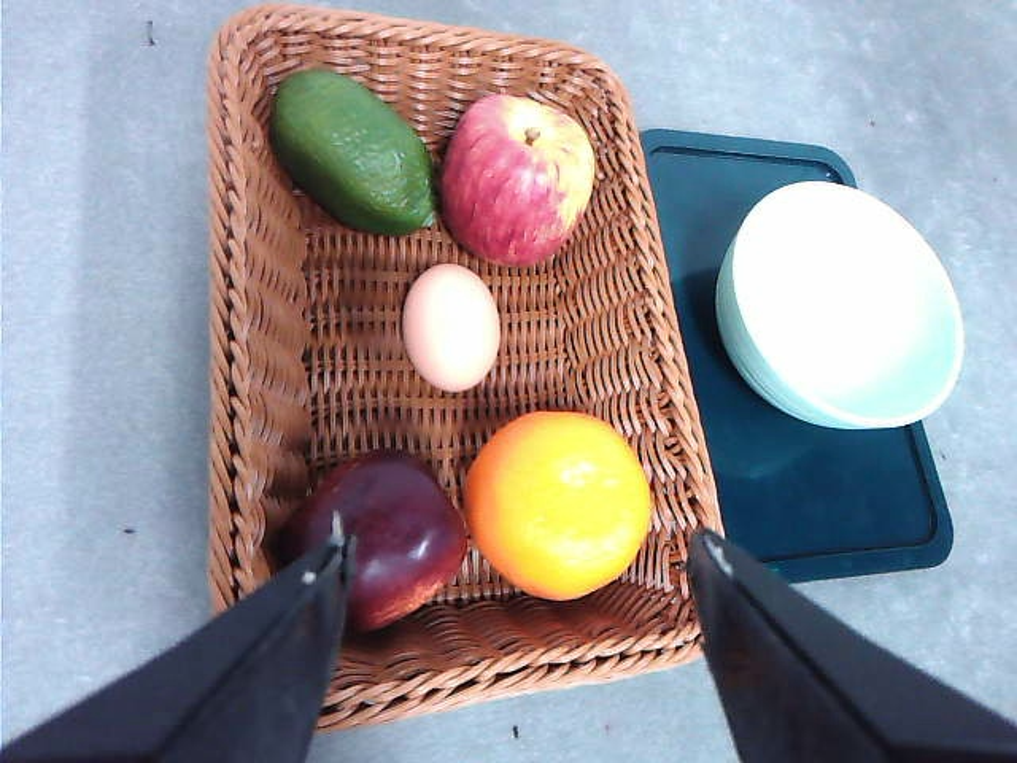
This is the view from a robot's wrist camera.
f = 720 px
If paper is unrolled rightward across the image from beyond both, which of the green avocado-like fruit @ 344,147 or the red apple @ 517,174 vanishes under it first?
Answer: The green avocado-like fruit.
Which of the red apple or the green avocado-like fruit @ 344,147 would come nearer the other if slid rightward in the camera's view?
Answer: The green avocado-like fruit.
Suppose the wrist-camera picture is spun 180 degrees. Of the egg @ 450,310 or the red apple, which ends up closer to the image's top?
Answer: The egg.
